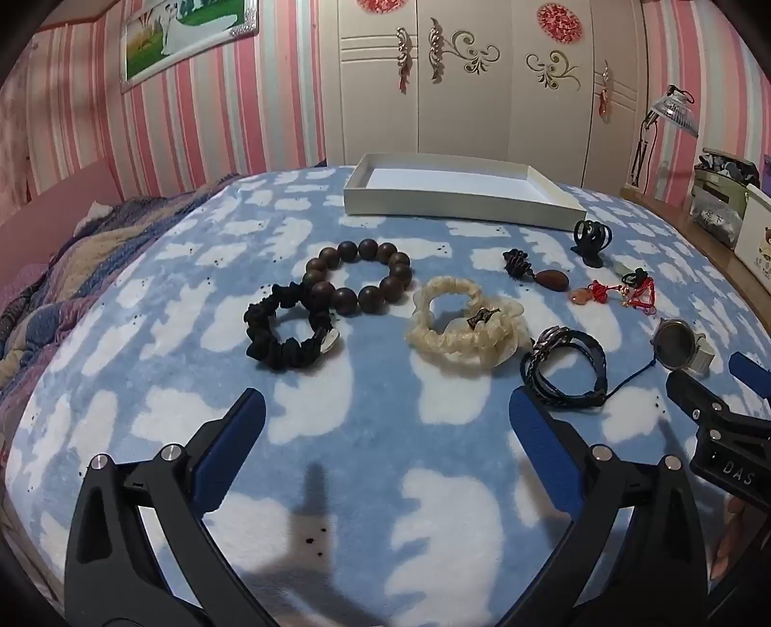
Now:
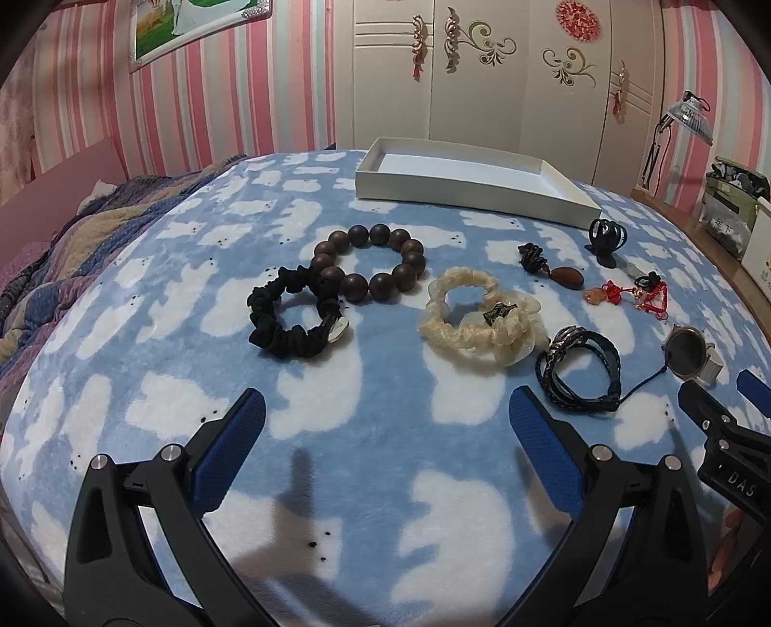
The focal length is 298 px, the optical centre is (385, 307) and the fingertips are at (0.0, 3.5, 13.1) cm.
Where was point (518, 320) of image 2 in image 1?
[499, 323]
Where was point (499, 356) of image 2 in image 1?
[484, 359]
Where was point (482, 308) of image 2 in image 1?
[467, 314]
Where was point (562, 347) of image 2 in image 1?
[545, 347]
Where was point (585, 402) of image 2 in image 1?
[570, 399]
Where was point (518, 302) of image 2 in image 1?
[501, 307]
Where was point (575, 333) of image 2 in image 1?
[558, 333]
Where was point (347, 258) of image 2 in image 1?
[338, 273]
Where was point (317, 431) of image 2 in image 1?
[313, 435]
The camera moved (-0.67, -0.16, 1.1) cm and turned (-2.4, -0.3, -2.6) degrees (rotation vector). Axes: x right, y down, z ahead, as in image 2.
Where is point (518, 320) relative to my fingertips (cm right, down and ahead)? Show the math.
Same point in image 1: (499, 323)
Lens distortion: too large to triangulate
Depth ≈ 15.9 cm
Right of the camera ≈ 7.6 cm
Down from the camera ≈ 0.7 cm
Offset = (right, down, depth) − fingertips = (7.6, 0.7, 15.9) − (0.0, 3.5, 13.1) = (7.6, -2.8, 2.8) cm
Between the fingers? no
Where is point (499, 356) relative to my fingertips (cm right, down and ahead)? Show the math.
Same point in image 1: (484, 359)
Lens distortion: too large to triangulate
Depth ≈ 16.4 cm
Right of the camera ≈ 6.7 cm
Down from the camera ≈ 2.9 cm
Offset = (right, down, depth) − fingertips = (6.7, 2.9, 16.4) − (0.0, 3.5, 13.1) = (6.7, -0.6, 3.3) cm
Between the fingers? no
